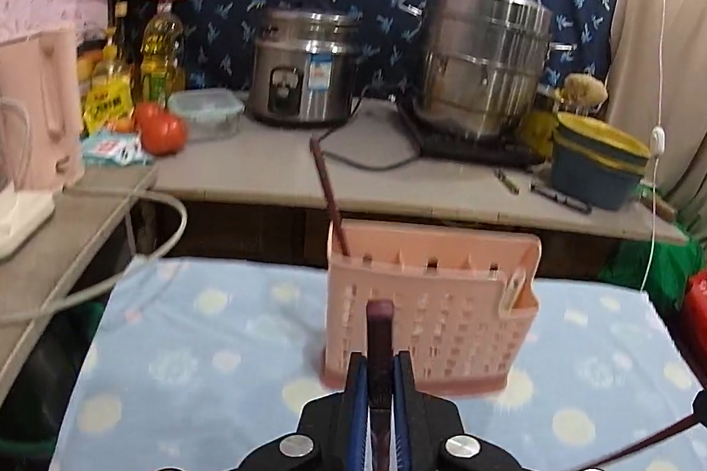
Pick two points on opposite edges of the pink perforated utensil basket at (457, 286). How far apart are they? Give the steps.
True size ~ 17.6 cm
Opposite edges: (327, 302), (536, 316)
Size in the image = sqrt((536 - 327)**2 + (316 - 302)**2) = 209 px
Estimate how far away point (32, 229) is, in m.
0.389
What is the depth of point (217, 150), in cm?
74.0
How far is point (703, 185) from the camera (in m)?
1.082
